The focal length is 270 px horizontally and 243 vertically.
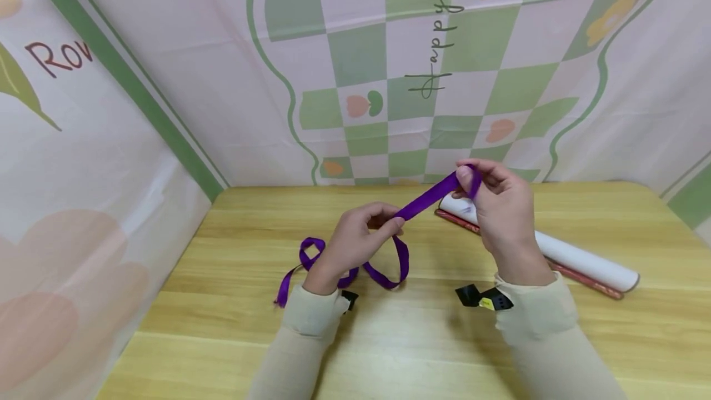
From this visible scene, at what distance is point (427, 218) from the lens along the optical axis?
570 mm

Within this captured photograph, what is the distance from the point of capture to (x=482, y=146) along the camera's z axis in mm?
532

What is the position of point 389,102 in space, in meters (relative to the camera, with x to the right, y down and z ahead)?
(0.084, -0.192, 0.472)

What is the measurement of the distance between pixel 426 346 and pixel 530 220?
0.265m

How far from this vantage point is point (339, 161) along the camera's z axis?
606 millimetres

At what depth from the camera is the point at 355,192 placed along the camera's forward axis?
2.220 feet

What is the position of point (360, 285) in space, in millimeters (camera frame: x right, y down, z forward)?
(34, 176, 491)

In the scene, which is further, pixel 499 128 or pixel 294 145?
pixel 294 145

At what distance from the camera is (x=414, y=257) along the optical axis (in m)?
0.515

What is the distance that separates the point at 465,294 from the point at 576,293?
241 millimetres

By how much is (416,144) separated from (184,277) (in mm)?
568

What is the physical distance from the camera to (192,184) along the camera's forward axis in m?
0.609

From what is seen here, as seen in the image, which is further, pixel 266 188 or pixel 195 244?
pixel 266 188

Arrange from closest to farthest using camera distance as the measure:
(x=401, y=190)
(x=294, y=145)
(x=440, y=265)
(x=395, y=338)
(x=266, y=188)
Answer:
1. (x=395, y=338)
2. (x=440, y=265)
3. (x=294, y=145)
4. (x=401, y=190)
5. (x=266, y=188)

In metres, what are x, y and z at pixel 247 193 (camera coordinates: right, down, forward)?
(-0.255, -0.019, 0.711)

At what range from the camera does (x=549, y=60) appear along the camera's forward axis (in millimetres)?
384

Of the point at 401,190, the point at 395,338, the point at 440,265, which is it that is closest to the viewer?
the point at 395,338

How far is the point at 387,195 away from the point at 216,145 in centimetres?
42.1

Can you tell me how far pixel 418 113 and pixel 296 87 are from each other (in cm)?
22.2

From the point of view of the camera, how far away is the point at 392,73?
1.416 feet

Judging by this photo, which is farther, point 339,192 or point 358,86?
point 339,192

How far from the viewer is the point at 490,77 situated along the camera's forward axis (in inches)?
16.34

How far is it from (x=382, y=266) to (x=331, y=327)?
193 mm
